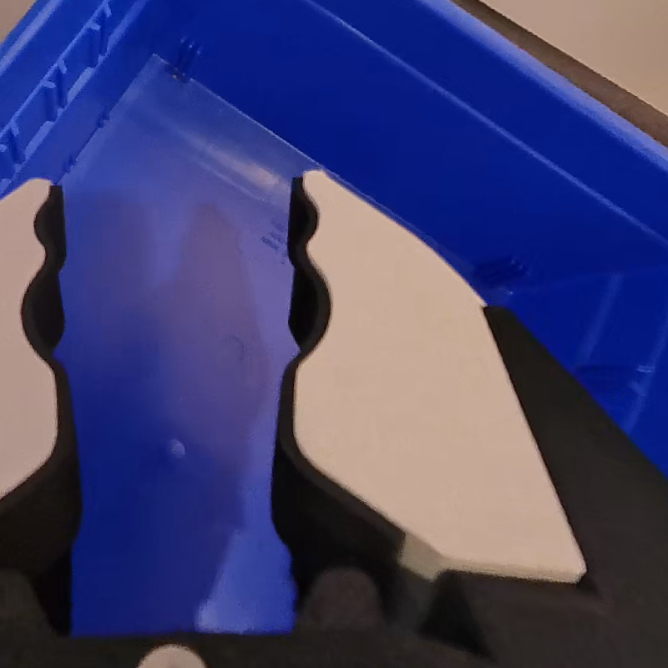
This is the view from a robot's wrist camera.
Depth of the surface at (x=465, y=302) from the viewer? 4.0 in.
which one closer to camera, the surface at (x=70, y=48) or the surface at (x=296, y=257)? The surface at (x=296, y=257).
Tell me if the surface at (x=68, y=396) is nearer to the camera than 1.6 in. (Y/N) N.
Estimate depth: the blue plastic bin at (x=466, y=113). 8.7 in.
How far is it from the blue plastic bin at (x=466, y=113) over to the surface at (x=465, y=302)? 5.5 in.
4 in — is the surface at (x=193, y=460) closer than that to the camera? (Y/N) N.
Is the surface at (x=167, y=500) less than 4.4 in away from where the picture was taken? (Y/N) N.
